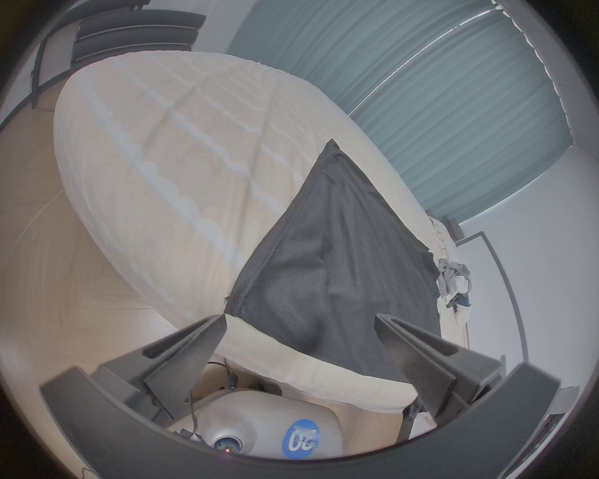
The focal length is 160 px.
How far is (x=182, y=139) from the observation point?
0.136 meters

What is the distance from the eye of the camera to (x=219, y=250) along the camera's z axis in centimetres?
12.5

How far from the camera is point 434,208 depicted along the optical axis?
149.1 centimetres

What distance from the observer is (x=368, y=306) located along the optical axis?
194 mm

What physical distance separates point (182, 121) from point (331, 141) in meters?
0.328

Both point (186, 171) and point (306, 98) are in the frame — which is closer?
point (186, 171)

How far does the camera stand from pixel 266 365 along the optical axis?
0.428ft

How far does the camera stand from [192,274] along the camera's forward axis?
0.109m

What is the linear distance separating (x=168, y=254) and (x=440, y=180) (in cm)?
204.5

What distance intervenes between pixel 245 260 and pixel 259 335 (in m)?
0.065

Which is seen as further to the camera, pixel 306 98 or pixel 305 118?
pixel 306 98

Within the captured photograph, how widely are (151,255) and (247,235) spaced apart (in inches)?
3.30

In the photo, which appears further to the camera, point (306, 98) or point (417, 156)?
point (417, 156)

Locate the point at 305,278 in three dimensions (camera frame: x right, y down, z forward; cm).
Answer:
(0.7, 3.8, 15.8)

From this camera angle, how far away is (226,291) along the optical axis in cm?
11.8

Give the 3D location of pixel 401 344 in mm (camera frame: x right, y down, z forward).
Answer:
(49, 50, 60)

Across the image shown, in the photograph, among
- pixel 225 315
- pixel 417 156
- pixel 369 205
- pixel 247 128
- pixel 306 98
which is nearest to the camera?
pixel 225 315

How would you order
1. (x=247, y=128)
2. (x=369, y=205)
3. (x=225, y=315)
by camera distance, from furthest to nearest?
1. (x=369, y=205)
2. (x=247, y=128)
3. (x=225, y=315)

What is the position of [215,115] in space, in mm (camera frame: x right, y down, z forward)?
(-119, -177, 180)

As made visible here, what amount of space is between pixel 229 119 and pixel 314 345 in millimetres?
305

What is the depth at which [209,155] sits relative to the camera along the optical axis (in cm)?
15.1

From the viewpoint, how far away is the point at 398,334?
64 millimetres

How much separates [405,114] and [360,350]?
1767 mm
